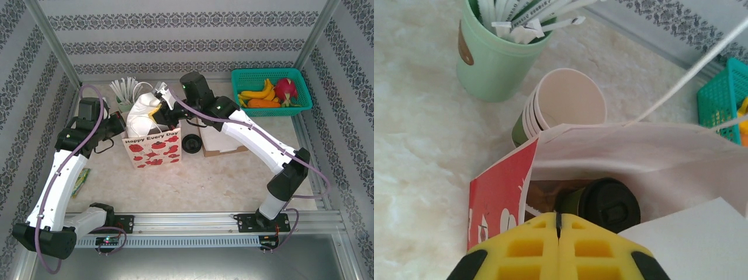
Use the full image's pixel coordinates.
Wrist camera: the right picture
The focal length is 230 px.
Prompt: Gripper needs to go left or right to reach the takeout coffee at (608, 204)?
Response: Right, that's it.

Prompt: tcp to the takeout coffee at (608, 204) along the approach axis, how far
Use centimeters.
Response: The takeout coffee at (608, 204): 14.5 centimeters.

